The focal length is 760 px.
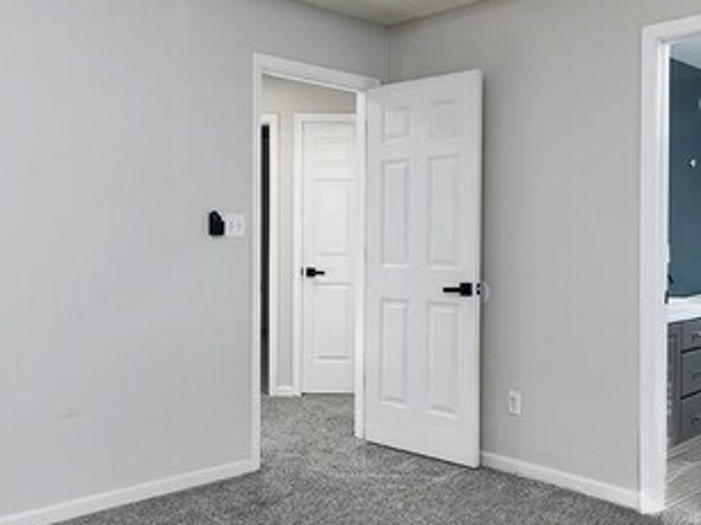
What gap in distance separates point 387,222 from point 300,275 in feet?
5.28

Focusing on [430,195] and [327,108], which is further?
[327,108]

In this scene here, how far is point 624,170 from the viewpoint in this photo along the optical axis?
3361 millimetres

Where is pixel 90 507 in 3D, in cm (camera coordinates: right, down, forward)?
(-111, 105, 338)

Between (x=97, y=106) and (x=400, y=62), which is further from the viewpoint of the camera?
(x=400, y=62)

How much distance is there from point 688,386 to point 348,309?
246 centimetres

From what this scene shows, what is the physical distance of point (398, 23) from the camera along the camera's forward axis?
446cm

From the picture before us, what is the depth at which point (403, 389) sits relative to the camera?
4254 mm

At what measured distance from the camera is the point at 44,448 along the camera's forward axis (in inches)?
128

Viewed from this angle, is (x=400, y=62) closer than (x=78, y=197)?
No

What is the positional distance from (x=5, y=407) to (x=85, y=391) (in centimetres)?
32

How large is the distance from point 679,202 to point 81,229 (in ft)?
13.3

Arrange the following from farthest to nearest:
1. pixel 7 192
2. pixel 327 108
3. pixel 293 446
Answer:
1. pixel 327 108
2. pixel 293 446
3. pixel 7 192

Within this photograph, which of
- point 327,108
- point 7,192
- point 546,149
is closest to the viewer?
point 7,192

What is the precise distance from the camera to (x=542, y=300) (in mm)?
3735

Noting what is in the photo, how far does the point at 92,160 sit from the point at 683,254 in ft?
13.4

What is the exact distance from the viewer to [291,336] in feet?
19.1

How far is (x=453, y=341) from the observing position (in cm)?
398

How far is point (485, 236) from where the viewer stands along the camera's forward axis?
401 centimetres

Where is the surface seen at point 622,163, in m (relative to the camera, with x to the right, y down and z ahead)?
(1.24, -0.45, 3.37)

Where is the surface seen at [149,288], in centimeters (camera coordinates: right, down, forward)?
(-91, 12, 355)

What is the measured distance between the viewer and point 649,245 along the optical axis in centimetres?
327

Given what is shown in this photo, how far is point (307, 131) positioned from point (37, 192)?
277cm
